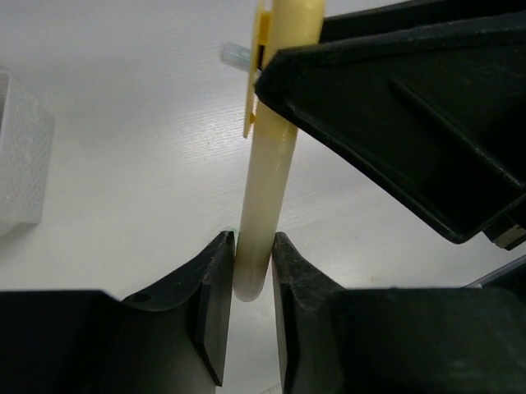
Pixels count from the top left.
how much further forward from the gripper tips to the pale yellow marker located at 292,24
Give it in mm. 9 millimeters from the fingertips.
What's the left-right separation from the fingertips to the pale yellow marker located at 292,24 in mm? Estimate: 13 millimeters to the right.
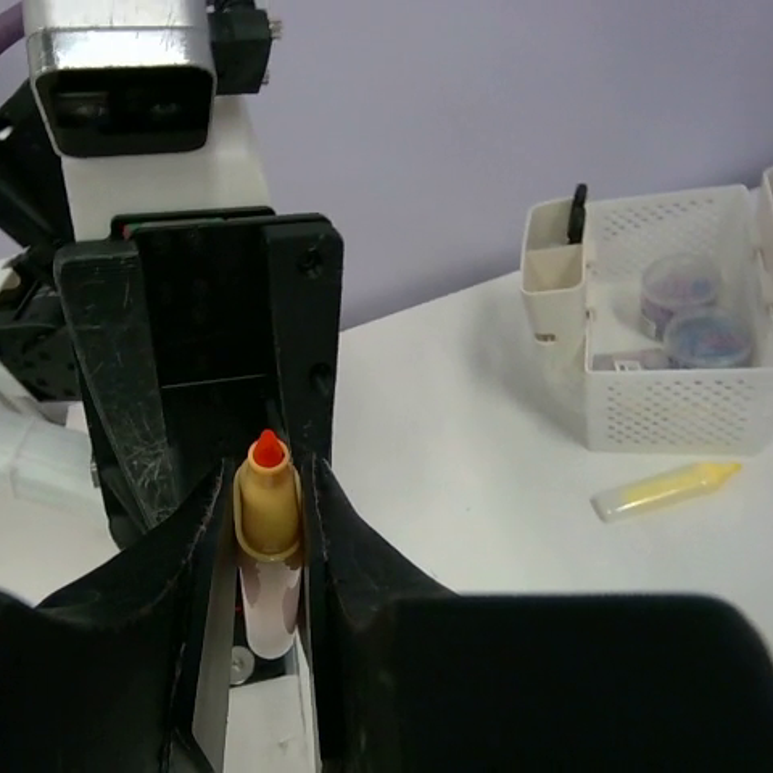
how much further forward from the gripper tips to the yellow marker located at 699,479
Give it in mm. 167 millimeters from the fingertips.
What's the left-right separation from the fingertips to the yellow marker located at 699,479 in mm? Estimate: 304 millimeters to the right.
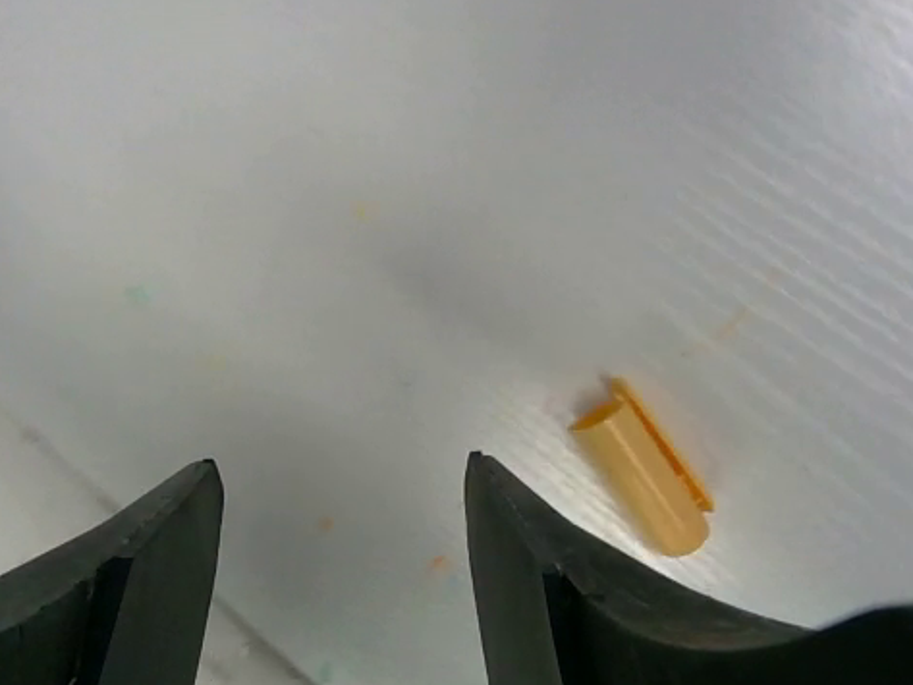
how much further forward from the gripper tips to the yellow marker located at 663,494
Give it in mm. 25 millimeters from the fingertips.
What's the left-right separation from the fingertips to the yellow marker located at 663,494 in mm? Estimate: 84 millimeters to the right.
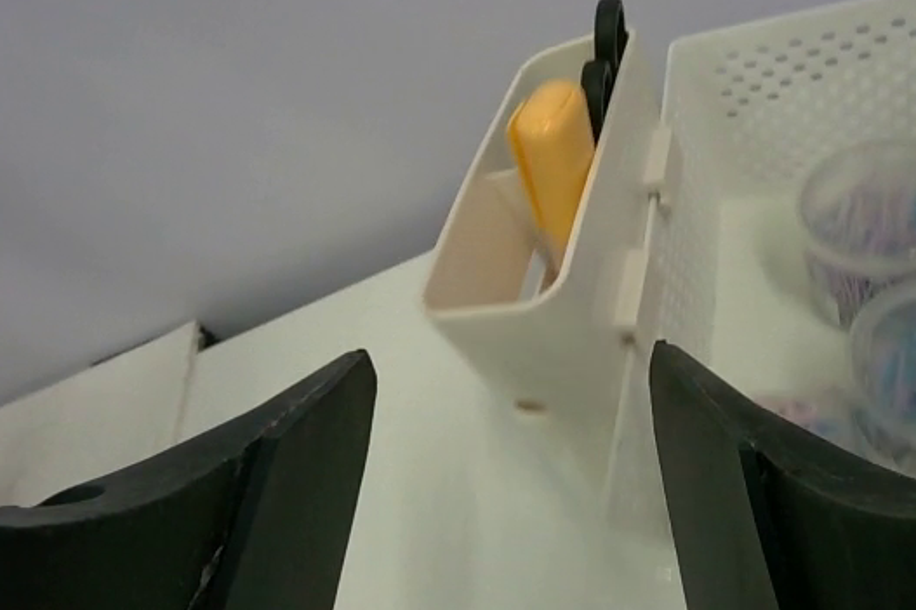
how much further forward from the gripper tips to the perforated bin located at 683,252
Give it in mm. 88 millimeters from the fingertips.
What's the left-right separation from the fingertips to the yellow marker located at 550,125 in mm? Estimate: 9 millimeters to the right.
